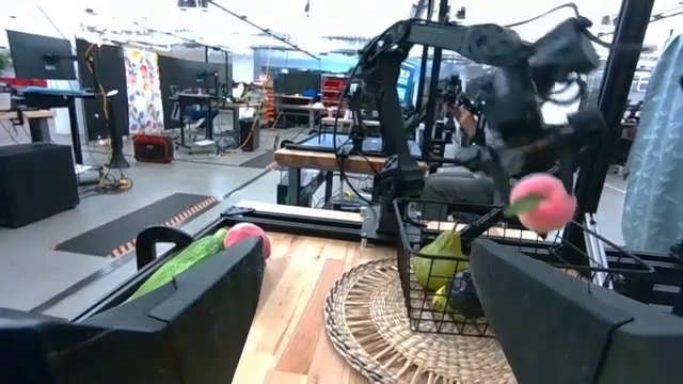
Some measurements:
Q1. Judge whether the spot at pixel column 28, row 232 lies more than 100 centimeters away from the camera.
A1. yes

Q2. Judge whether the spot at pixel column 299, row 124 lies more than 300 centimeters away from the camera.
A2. yes

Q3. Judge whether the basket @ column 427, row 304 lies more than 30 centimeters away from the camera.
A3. yes

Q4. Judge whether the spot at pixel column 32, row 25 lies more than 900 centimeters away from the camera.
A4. no

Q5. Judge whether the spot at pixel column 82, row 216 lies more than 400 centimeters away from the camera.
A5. no

